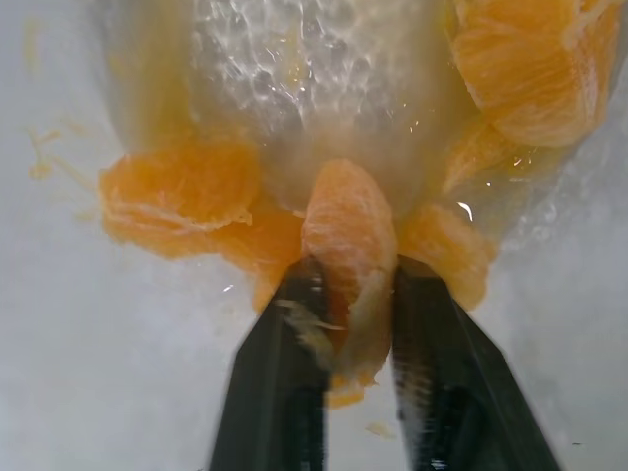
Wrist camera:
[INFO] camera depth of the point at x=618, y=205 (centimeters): 11.5
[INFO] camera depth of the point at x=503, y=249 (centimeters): 12.2
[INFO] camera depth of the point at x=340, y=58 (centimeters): 9.6
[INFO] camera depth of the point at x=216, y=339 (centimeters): 14.4
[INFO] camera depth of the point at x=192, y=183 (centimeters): 9.6
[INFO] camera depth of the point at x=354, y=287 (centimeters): 8.2
